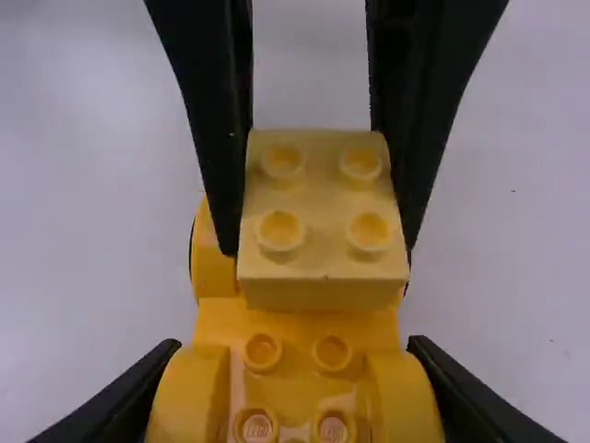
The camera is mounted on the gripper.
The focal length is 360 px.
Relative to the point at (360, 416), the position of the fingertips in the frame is higher.
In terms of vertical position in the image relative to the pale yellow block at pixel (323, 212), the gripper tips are further down.
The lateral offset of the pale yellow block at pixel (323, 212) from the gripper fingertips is 0.5 cm to the right.
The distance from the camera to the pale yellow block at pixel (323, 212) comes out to 7.5 cm.
